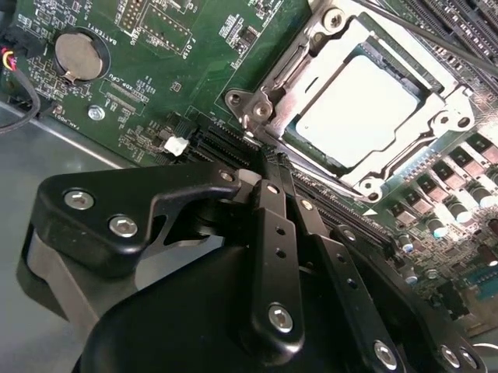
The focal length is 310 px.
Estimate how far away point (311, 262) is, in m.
0.096
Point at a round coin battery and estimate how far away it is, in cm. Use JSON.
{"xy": [78, 57], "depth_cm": 13.2}
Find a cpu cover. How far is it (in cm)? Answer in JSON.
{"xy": [311, 43], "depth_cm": 12.6}
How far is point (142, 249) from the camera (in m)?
0.069
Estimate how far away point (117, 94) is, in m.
0.146
